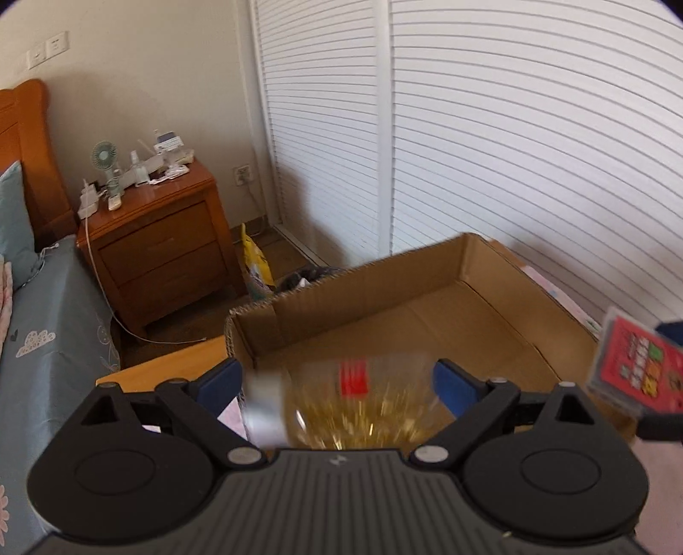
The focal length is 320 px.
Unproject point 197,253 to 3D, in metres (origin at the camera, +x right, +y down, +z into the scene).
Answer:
(-0.462, -0.108, 0.974)

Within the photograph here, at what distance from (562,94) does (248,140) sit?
1236 mm

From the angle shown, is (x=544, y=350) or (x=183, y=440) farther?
(x=544, y=350)

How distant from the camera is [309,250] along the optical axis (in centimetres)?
136.4

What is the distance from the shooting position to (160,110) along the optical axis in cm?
94.9

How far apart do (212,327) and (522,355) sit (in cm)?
102.1

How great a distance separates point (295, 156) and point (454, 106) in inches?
30.29

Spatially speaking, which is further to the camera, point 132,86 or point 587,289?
point 132,86

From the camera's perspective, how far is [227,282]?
1119 millimetres

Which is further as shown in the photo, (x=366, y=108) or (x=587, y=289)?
(x=366, y=108)

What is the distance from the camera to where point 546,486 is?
4.2 centimetres

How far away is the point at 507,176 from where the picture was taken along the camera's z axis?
17.79 inches

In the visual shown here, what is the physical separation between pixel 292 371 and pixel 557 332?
24.1 centimetres

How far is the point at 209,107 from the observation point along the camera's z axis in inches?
41.83

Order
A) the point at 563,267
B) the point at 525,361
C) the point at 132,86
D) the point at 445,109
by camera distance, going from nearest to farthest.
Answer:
the point at 525,361
the point at 563,267
the point at 445,109
the point at 132,86

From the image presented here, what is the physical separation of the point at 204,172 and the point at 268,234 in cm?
61.3

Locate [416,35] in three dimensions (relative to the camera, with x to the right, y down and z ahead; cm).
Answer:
(14.3, -46.2, 43.8)

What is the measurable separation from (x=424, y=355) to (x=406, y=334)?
31 millimetres

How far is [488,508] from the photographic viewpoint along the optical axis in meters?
0.041

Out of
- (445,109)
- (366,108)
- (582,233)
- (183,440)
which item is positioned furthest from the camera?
(366,108)

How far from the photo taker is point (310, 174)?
1082 millimetres

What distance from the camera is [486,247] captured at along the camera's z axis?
0.978 feet

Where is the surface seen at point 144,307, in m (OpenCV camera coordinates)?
(-0.666, 0.072, 0.949)
